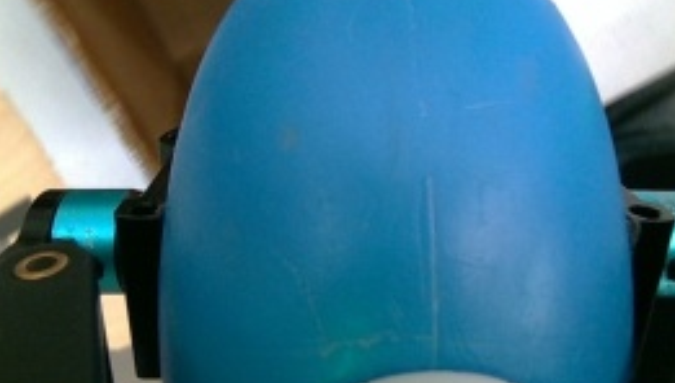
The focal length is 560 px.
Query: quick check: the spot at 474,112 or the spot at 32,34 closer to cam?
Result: the spot at 474,112
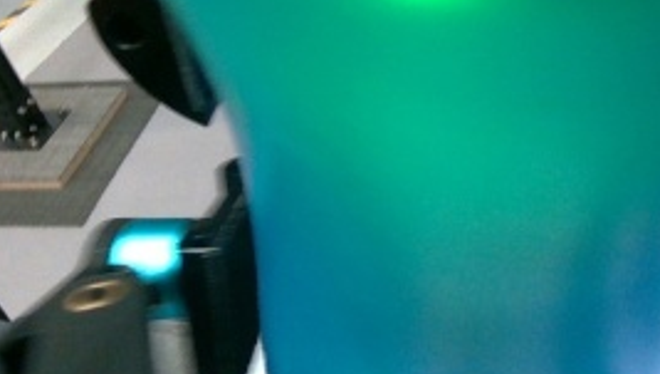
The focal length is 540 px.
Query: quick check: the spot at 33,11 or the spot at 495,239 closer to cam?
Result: the spot at 495,239
